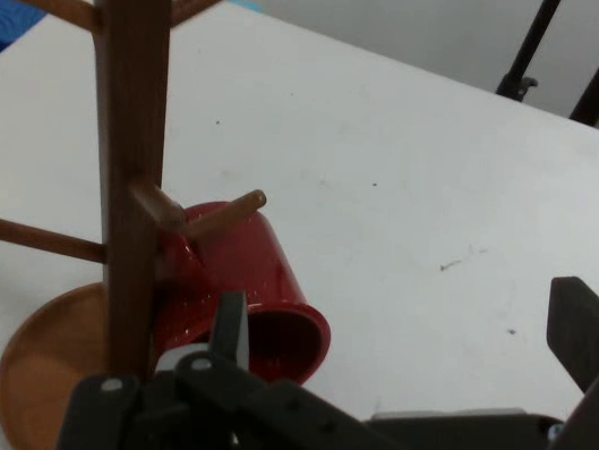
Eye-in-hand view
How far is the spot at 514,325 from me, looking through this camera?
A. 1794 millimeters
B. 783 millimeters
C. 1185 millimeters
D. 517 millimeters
D.
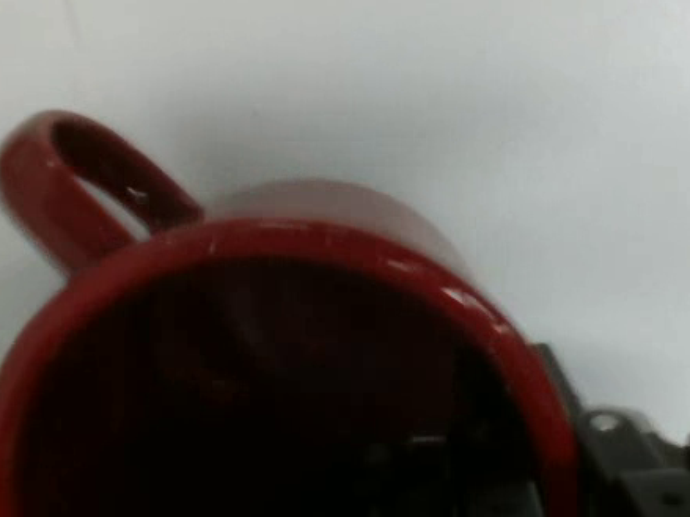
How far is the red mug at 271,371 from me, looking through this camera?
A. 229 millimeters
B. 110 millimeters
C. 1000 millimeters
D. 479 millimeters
A.
